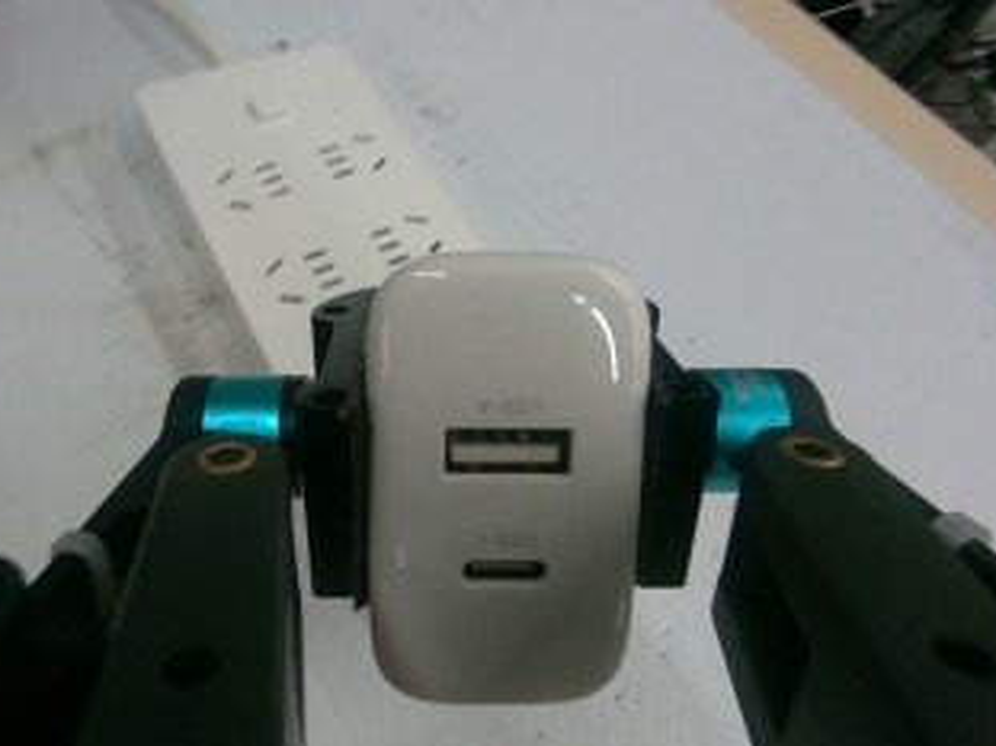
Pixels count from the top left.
width across the white plug adapter at 510,344: 0.03 meters
the white plug adapter at 510,344 length estimate: 0.06 meters
the power strip at 315,200–the white plug adapter at 510,344 distance: 0.17 meters
